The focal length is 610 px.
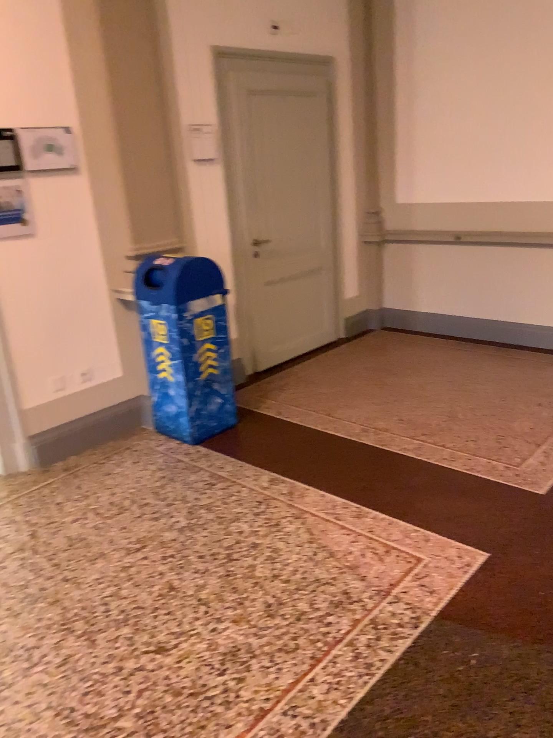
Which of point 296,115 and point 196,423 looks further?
point 296,115

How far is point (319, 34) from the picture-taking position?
486 cm

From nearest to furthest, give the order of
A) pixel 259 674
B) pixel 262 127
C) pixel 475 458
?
pixel 259 674 → pixel 475 458 → pixel 262 127

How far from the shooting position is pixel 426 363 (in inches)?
182

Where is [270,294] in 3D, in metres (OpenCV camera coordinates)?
(-0.04, -0.52, 4.79)

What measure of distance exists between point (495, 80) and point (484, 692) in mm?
4166

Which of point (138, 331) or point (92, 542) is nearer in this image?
point (92, 542)

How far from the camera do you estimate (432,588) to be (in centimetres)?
225

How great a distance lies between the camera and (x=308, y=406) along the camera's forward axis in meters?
3.97

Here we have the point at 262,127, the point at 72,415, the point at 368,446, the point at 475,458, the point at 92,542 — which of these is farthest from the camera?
the point at 262,127

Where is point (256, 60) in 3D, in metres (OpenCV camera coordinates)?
(-0.13, -2.10, 4.30)

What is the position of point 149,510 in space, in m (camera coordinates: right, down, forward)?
(-0.60, 0.71, 2.91)

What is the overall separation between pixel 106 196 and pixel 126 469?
1.59 m

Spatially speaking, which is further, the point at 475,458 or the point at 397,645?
the point at 475,458

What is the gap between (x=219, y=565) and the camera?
248cm

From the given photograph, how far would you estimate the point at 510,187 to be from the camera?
458 centimetres

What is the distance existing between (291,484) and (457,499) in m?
0.80

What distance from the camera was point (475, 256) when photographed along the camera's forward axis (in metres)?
4.94

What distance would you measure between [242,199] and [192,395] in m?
1.62

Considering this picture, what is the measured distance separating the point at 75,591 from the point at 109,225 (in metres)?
2.12

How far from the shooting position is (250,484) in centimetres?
308

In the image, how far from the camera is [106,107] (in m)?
3.47

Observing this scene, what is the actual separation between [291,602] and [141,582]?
606 millimetres
